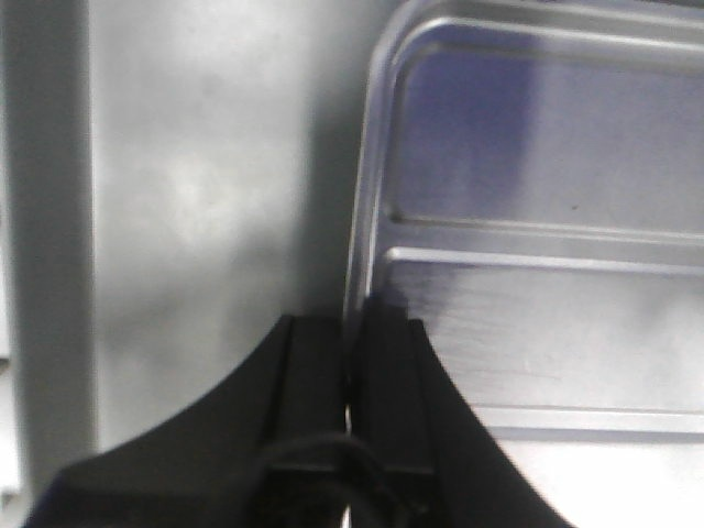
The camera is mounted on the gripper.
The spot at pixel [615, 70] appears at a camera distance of 0.114 m.
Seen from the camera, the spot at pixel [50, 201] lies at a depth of 0.110 m.
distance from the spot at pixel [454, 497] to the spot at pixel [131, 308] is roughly 0.089 m
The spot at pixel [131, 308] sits 0.127 m from the camera.
